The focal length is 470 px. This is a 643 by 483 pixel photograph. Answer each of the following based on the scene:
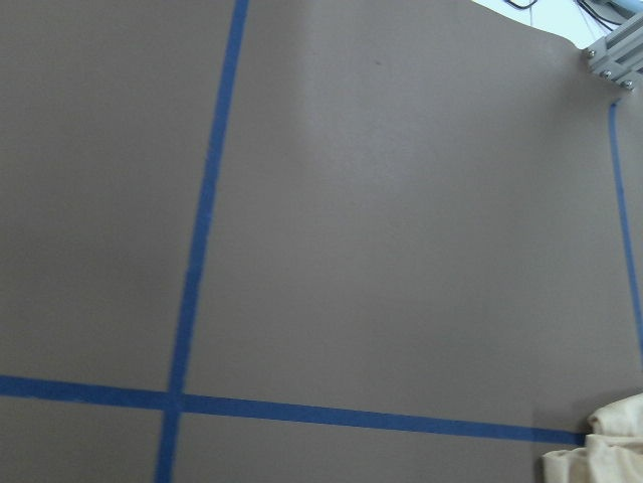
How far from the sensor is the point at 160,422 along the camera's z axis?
0.262 meters

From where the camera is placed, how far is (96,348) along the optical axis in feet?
0.861

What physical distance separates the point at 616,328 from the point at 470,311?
0.157 m

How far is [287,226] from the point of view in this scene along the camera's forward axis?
32.5 cm

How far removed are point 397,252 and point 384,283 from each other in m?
0.028

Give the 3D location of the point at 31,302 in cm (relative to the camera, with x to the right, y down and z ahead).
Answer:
(-16.0, 3.2, 25.7)

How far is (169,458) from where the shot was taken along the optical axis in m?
0.259

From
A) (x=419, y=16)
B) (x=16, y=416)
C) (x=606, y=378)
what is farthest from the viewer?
(x=419, y=16)

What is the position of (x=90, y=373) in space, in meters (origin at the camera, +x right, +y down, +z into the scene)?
(-0.127, 0.071, 0.257)

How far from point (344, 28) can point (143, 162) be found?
20.6cm

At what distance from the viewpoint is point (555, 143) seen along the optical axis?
0.451 m

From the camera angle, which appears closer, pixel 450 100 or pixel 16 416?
pixel 16 416

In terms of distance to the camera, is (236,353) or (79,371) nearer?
(79,371)

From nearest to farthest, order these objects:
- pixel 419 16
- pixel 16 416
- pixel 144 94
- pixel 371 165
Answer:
pixel 16 416, pixel 144 94, pixel 371 165, pixel 419 16

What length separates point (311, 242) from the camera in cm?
32.8

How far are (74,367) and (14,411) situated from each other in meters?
0.034

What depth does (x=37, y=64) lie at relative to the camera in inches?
11.47

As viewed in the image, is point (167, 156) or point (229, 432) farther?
point (167, 156)

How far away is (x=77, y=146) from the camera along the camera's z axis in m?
0.287

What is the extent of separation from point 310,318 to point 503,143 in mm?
250

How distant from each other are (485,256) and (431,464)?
0.540 ft

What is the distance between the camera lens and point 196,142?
0.317m

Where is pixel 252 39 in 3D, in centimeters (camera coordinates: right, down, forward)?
(-5.3, -15.5, 35.5)
